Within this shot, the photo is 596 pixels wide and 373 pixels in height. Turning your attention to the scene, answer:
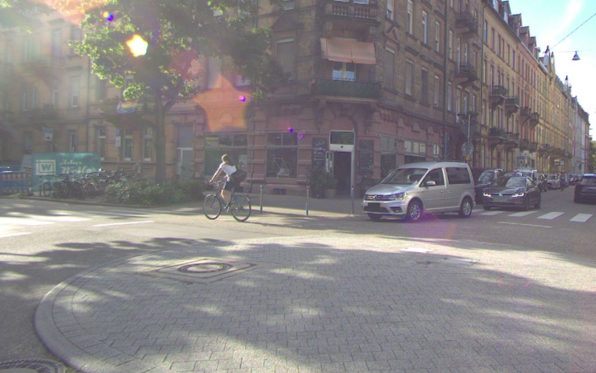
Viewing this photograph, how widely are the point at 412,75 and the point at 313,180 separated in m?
10.1

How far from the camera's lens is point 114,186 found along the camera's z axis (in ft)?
67.3

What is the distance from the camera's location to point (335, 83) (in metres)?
22.3

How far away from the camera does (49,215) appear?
45.5ft

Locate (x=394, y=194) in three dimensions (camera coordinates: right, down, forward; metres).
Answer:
(2.83, 0.22, 14.04)

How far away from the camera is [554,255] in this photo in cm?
766

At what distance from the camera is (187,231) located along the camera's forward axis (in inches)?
424

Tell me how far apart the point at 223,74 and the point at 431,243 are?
20.1 metres

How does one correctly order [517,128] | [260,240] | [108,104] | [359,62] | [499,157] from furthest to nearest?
1. [517,128]
2. [499,157]
3. [108,104]
4. [359,62]
5. [260,240]

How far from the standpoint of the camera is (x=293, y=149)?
23.9 meters

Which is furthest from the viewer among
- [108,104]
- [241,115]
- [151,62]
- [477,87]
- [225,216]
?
[477,87]

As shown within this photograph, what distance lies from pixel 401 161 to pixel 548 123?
6073 centimetres

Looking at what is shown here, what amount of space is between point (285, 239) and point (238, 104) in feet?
58.8

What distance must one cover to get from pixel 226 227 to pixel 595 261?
7353 mm

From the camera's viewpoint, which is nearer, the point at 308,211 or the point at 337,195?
the point at 308,211

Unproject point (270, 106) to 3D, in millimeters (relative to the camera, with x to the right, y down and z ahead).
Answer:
(-1338, -3849, 24305)

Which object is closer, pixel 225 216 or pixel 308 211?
pixel 225 216

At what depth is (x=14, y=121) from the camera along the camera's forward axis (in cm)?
3899

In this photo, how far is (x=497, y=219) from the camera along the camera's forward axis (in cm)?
1373

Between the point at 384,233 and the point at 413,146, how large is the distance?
21.2 meters

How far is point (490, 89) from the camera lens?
43.2 metres

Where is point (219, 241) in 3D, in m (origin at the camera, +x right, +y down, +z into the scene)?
(-1.36, 0.92, 8.83)
